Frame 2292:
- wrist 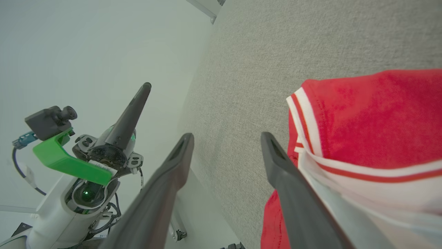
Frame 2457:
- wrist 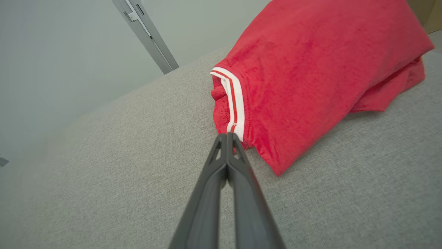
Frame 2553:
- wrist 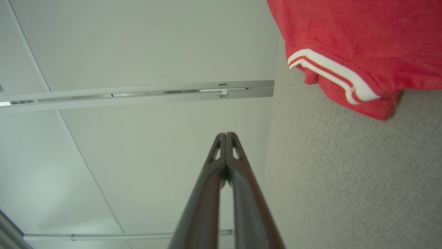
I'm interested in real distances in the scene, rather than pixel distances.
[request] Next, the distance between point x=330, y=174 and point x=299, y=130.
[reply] About 7.2 cm.
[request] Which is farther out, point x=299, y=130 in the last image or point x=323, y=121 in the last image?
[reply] Point x=299, y=130 in the last image.
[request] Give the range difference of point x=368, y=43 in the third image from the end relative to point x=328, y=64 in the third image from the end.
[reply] About -2.6 cm.
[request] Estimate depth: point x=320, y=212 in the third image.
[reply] About 20.6 cm.
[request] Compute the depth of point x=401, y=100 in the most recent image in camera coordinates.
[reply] About 10.6 cm.
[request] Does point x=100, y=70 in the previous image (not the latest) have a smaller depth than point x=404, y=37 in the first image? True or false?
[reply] False.
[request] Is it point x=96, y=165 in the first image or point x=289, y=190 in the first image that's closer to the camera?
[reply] Point x=289, y=190 in the first image.
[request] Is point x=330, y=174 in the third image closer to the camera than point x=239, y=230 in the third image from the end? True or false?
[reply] True.
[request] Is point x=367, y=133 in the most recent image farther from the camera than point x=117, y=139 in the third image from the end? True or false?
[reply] False.
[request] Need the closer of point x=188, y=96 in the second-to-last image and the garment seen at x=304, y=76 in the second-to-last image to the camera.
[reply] The garment seen at x=304, y=76 in the second-to-last image.
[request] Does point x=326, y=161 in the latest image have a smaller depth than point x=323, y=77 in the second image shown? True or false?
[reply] False.
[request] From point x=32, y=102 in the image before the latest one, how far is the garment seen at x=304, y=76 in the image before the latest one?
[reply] About 98.5 cm.
